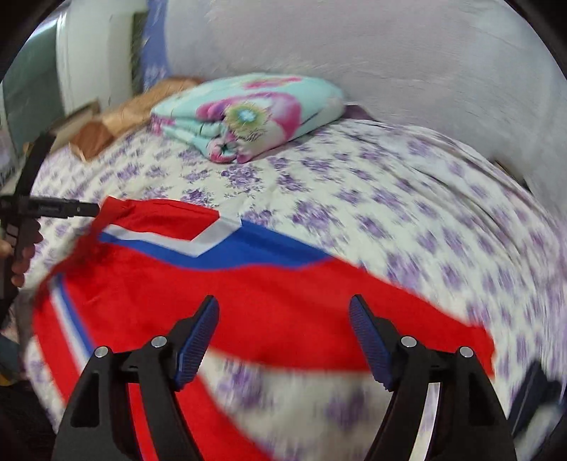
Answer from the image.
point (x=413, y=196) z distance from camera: 40.6 cm
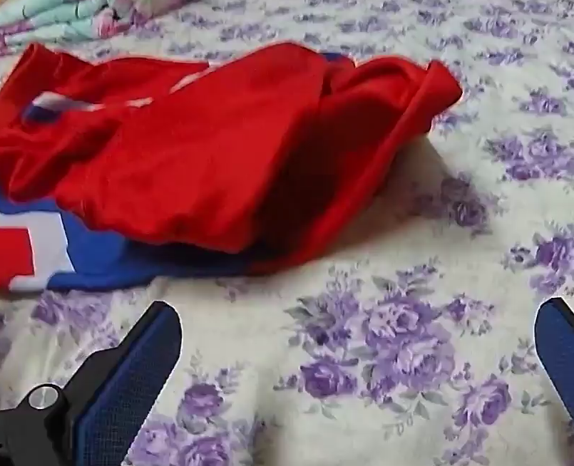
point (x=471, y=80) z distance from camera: 34.7 cm
